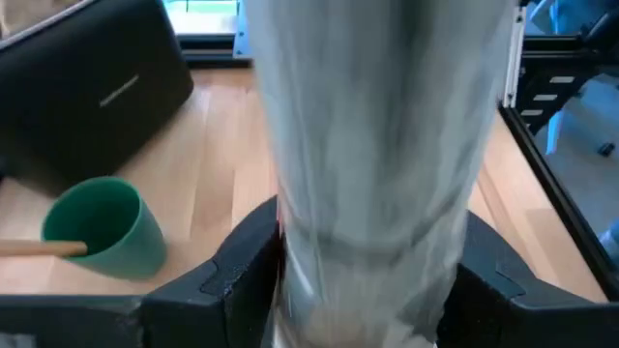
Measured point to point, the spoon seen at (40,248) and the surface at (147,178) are 0.191 meters apart.
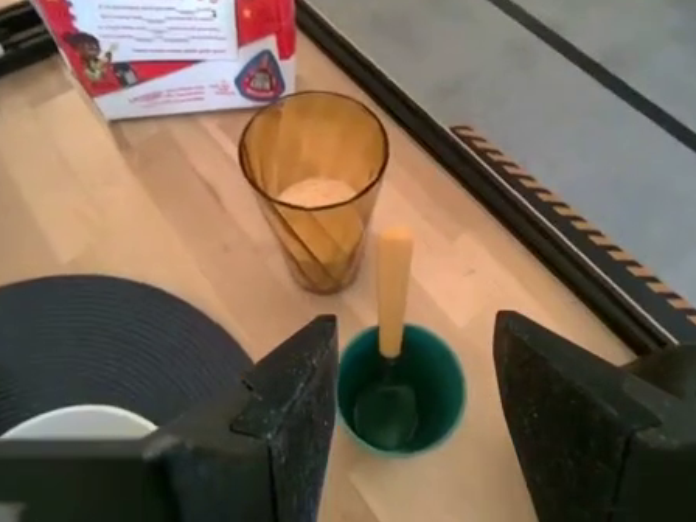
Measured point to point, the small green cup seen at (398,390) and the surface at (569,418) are 0.306 meters apart.
